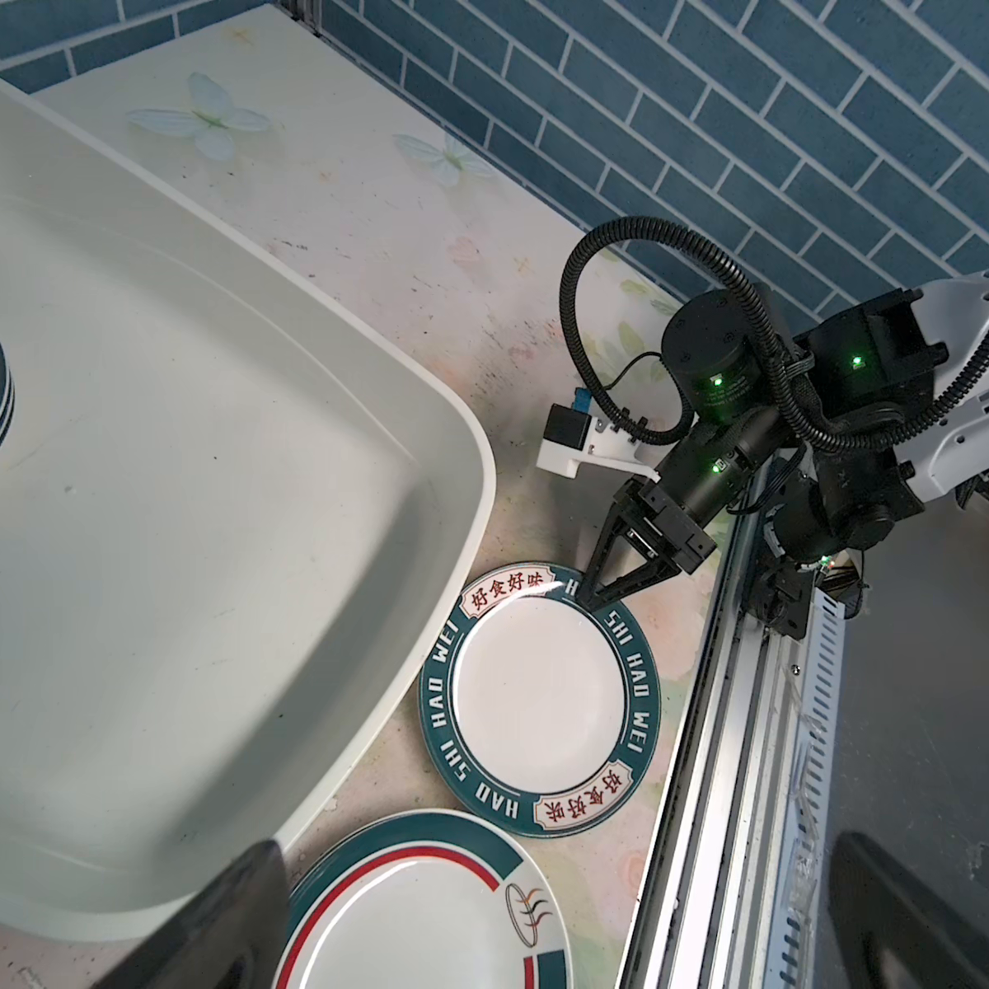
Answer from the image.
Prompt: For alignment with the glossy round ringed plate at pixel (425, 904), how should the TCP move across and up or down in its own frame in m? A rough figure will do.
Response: 0.08 m to the left, 0.24 m down

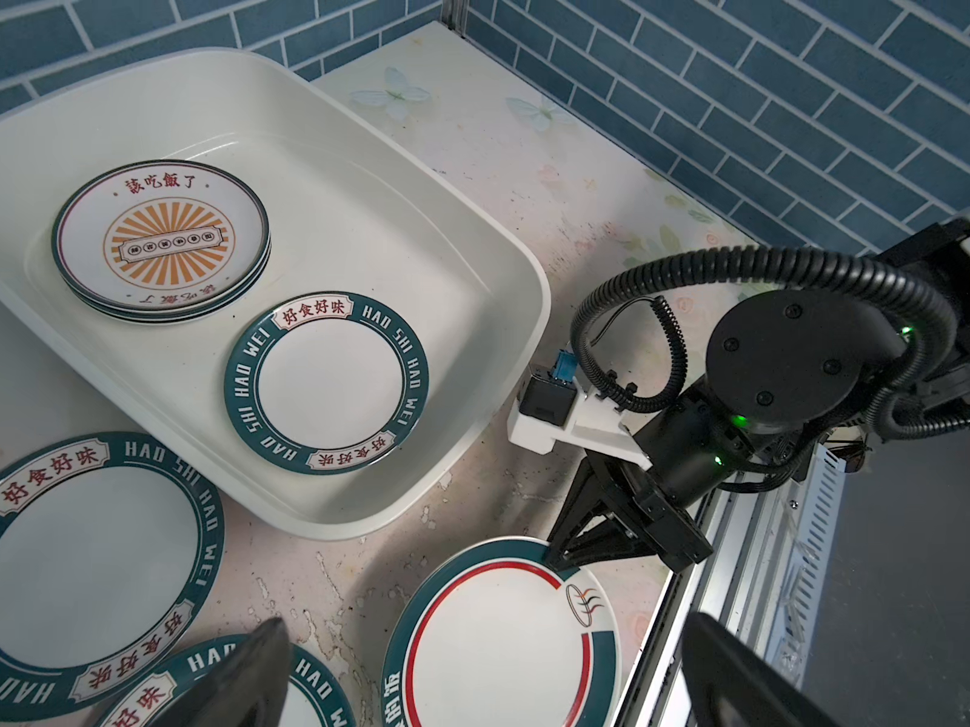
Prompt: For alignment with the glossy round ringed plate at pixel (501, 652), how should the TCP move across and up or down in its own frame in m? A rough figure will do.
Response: 0.02 m to the right, 0.21 m down

